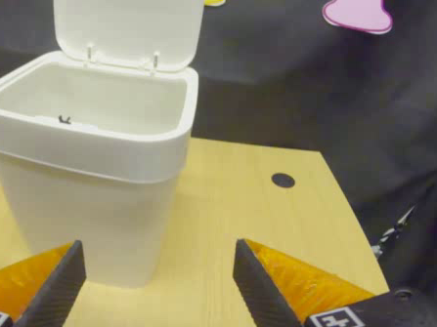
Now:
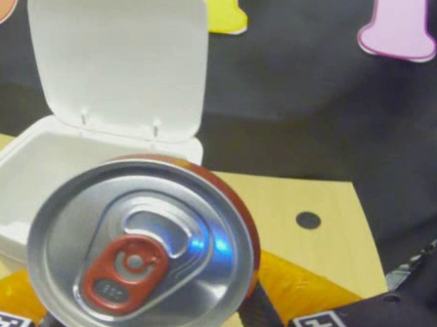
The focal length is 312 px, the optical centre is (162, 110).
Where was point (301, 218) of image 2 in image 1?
[276, 177]
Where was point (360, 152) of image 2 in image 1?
[326, 120]
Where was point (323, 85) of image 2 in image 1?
[291, 53]
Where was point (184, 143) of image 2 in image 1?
[180, 72]
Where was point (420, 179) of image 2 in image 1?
[386, 147]
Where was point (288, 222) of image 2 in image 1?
[265, 180]
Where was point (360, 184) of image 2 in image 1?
[328, 154]
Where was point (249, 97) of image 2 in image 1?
[225, 62]
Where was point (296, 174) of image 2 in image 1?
[267, 141]
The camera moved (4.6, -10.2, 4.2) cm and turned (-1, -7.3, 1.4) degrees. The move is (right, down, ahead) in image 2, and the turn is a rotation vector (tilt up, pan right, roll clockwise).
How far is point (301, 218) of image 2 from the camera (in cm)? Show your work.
Same point in image 1: (276, 177)
Lens distortion: too large to triangulate
Estimated depth ≈ 56.1 cm
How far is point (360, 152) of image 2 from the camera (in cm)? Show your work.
Same point in image 1: (326, 120)
Lens distortion: too large to triangulate
Estimated depth ≈ 58.7 cm
